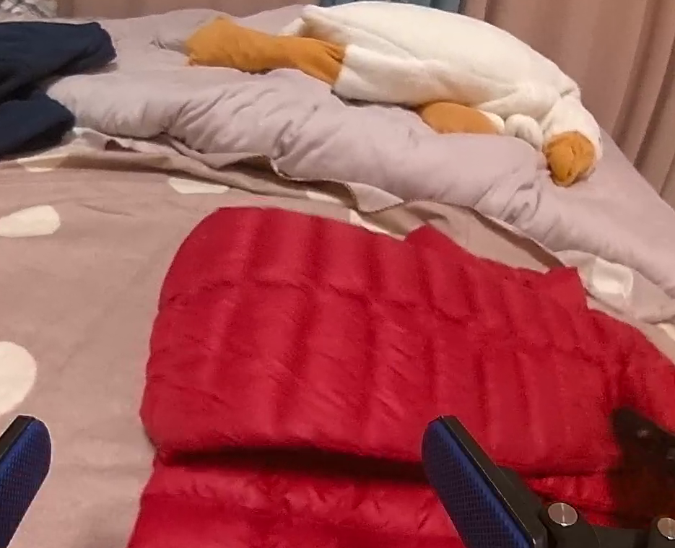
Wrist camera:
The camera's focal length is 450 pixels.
Judging from the image, how far is the grey duvet located at (x=315, y=136) from the spot at pixel (x=504, y=232)? -> 23.2 cm
From this vantage point, how far off is the spot at pixel (x=298, y=186)? -> 47.1 cm
How much is the distance from the red puffer jacket located at (x=358, y=346) to the spot at pixel (x=41, y=533)? -> 18.2 cm
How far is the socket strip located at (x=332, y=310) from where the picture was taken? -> I can't tell, because I don't see any socket strip.
What's the camera depth reading for the bed located at (x=11, y=302)? -> 25.8 cm
